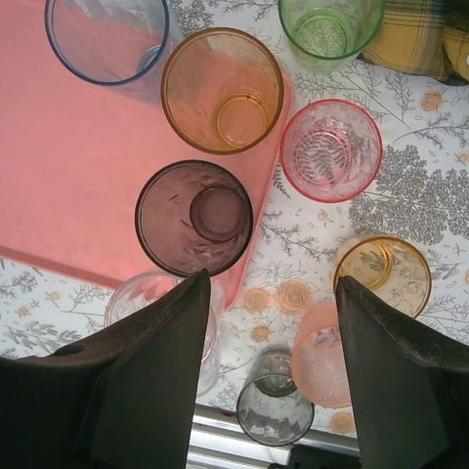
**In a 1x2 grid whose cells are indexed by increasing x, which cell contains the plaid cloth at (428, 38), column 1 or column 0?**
Column 1.

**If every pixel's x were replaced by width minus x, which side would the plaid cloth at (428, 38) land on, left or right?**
Left.

